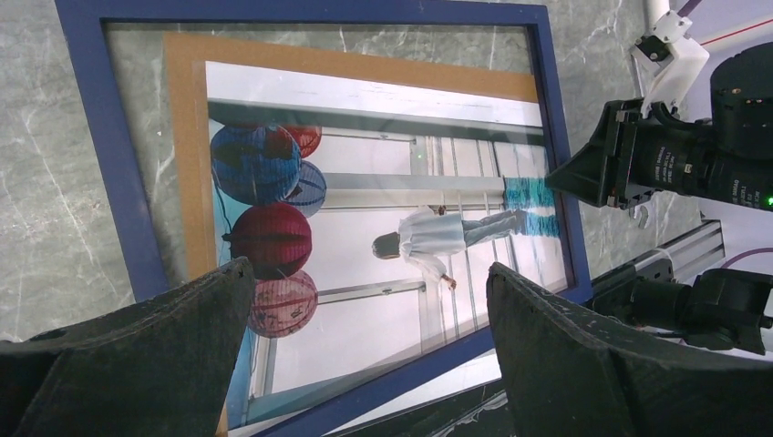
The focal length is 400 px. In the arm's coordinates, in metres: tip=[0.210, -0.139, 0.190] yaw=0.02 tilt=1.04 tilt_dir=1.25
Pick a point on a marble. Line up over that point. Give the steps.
Marble: pixel (63, 278)
Where the gripper would land: (262, 254)
Error right in the image ~ -0.121 m
Error up in the image ~ -0.016 m
Image right, in the arm's axes = (cos(yaw), sin(yaw)) = (cos(0.02), sin(0.02)) = (1.000, 0.020)
Image up, in the arm's axes = (-sin(yaw), cos(yaw)) = (-0.020, 1.000)
Move = error right * image right + error up * image up = -0.121 * (1.000, 0.020) + (-0.016) * (-0.020, 1.000) = (-0.121, -0.018) m
Target = tip + move = (0.210, -0.139) + (-0.121, -0.018) = (0.089, -0.157) m
Length of the move = sqrt((-0.121)**2 + (-0.018)**2) = 0.122 m
Lined up before the move (within 0.02 m)? 0.122 >= 0.02, so no
